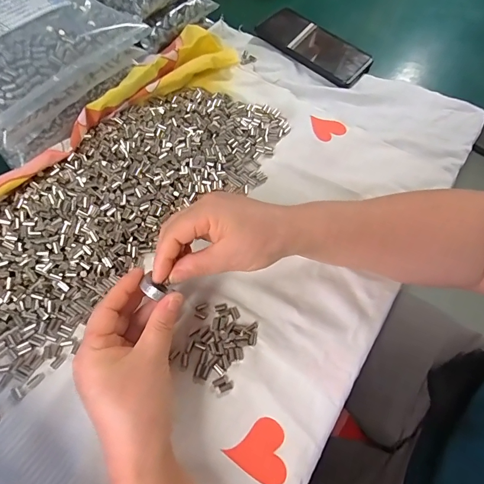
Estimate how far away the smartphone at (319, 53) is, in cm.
51.7
